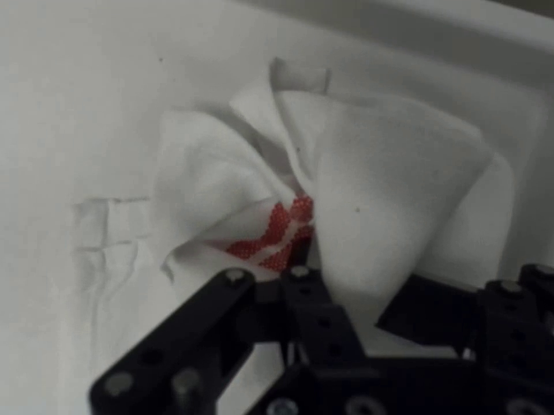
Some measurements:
Q1. Find the real distance, not the image one, between the surface at (70, 254) and the towel at (388, 190). (Unit: cm)
A1. Just about 14.2 centimeters.

Q2. Which one is less deep in the scene, the surface at (288, 19) or the towel at (388, 190)?
A2. The towel at (388, 190) is nearer.

Q3. i need the depth for the surface at (451, 50)
(Unit: cm)
A3. Looks like 19.1 centimeters.

